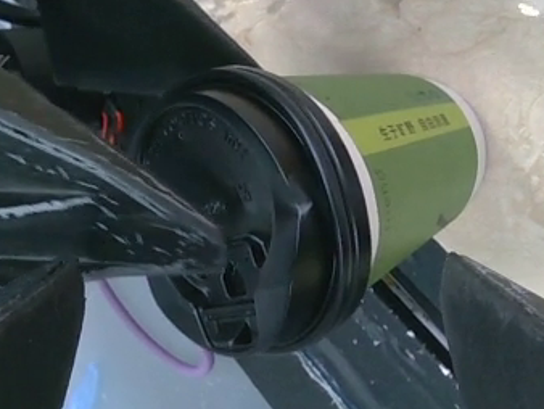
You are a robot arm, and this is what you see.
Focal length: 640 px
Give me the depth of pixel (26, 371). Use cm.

11.3 cm

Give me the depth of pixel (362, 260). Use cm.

16.5 cm

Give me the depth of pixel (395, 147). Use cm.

18.6 cm

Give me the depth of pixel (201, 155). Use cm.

17.4 cm

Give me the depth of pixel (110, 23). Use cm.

21.4 cm

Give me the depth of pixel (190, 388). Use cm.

41.2 cm

